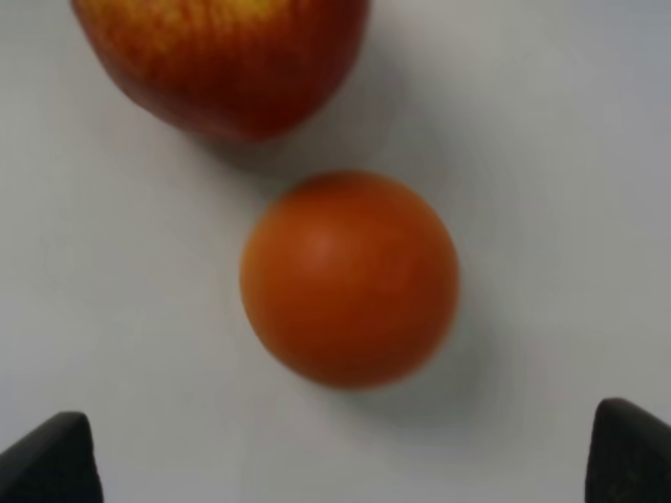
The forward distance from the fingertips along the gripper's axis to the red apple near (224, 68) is 6.4 centimeters.
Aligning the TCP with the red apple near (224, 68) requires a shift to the left.
